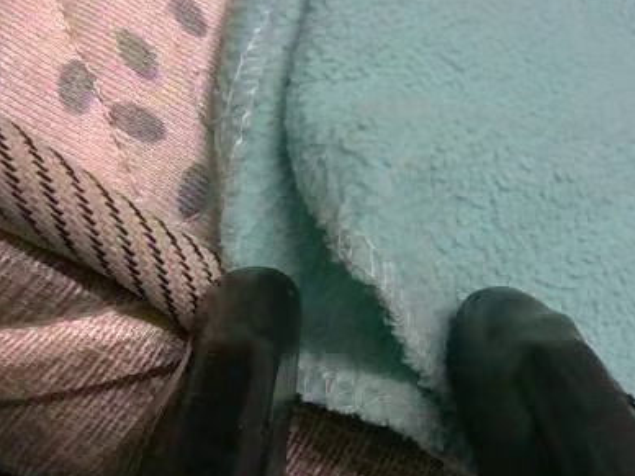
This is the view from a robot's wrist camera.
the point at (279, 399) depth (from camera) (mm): 74
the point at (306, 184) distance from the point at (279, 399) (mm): 38
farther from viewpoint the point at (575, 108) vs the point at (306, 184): point at (575, 108)
